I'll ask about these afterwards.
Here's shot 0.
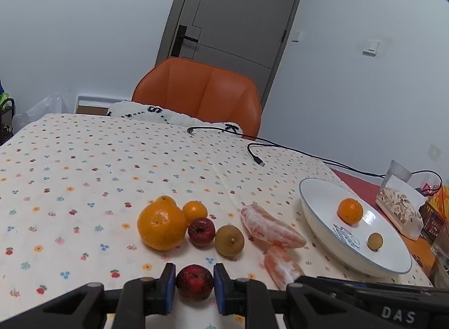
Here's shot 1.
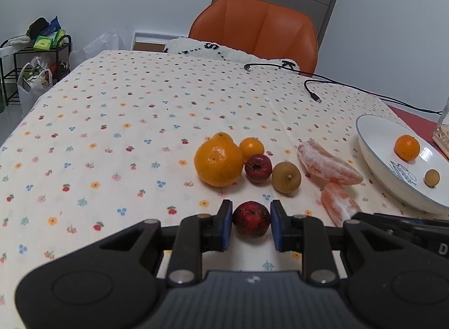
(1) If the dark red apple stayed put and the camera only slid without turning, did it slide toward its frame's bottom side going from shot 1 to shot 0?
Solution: no
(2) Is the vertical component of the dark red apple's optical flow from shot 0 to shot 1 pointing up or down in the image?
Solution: up
